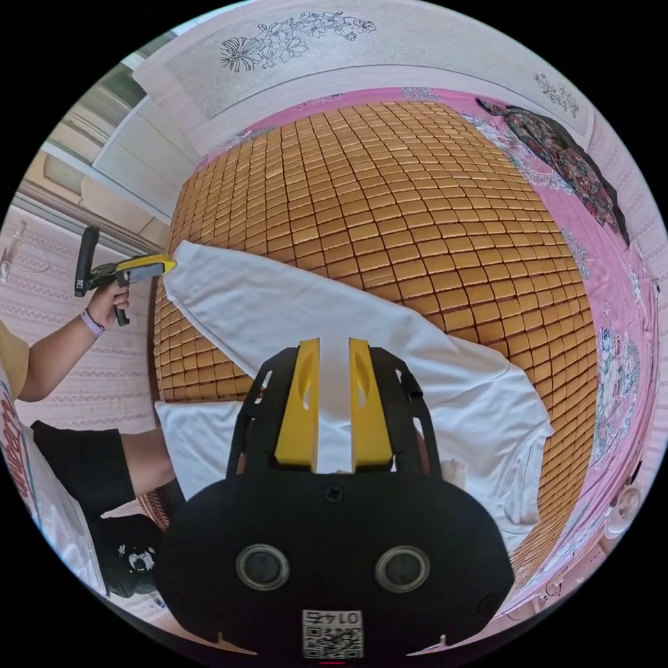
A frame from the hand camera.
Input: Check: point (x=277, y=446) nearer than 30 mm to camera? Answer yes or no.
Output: no
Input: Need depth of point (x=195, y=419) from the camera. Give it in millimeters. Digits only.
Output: 250
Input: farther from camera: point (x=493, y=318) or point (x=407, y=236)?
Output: point (x=407, y=236)
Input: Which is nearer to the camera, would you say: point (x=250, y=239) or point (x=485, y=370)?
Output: point (x=485, y=370)
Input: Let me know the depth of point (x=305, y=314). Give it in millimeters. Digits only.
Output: 223
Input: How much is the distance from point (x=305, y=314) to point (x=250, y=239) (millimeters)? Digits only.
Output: 158
